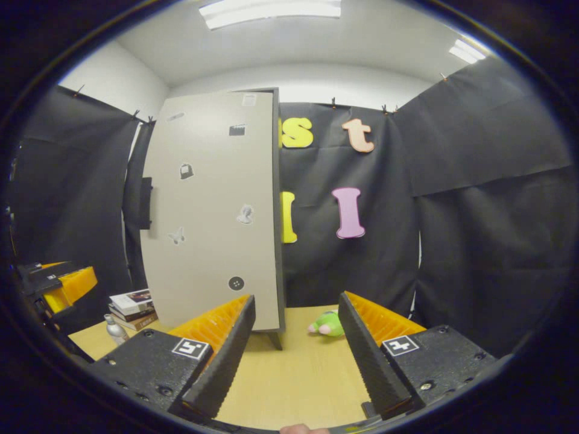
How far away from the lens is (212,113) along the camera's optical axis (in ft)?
1.132

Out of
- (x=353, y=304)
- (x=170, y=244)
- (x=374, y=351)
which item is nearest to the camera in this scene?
(x=374, y=351)

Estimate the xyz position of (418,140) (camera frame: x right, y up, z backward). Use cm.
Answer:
(69.6, 48.0, -79.4)

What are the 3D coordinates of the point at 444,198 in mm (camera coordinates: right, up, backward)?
(735, 105, -690)

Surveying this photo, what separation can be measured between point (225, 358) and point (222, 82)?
67.65 inches

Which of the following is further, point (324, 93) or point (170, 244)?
point (324, 93)

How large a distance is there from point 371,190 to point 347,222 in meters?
0.230

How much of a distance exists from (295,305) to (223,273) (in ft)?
2.316

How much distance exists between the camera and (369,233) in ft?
2.927

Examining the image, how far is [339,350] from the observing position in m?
0.447

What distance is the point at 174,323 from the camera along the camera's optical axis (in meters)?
0.285

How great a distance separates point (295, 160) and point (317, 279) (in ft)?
2.303

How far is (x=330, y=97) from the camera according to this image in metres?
1.013

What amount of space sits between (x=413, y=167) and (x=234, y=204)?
97.7 cm

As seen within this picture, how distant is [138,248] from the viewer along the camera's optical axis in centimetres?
84.1

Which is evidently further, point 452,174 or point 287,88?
point 287,88

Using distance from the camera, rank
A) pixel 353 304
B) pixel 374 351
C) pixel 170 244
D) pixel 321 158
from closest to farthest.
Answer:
pixel 374 351
pixel 353 304
pixel 170 244
pixel 321 158

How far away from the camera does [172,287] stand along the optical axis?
0.984 feet

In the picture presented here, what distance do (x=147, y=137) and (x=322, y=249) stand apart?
4.498 ft

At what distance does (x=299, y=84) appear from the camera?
1.044 metres

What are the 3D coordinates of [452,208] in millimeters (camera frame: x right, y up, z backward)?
(748, 52, -652)

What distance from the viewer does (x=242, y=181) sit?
343 mm

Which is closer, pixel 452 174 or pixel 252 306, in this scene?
pixel 252 306
